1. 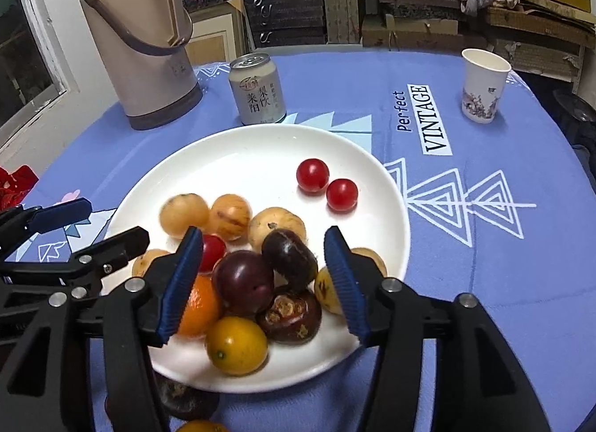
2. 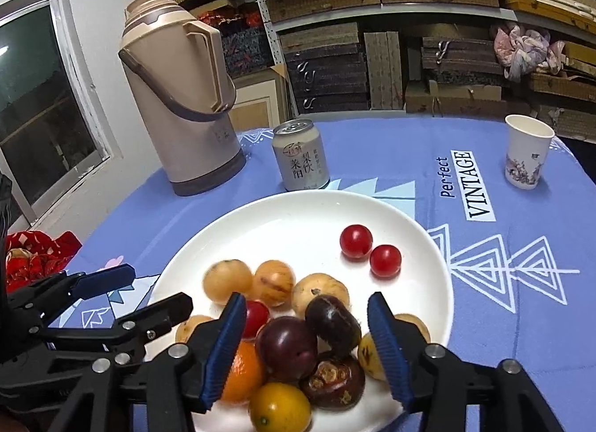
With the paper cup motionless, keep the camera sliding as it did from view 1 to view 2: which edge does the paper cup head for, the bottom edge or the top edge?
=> The bottom edge.
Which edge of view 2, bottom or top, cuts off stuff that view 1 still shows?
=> Bottom.
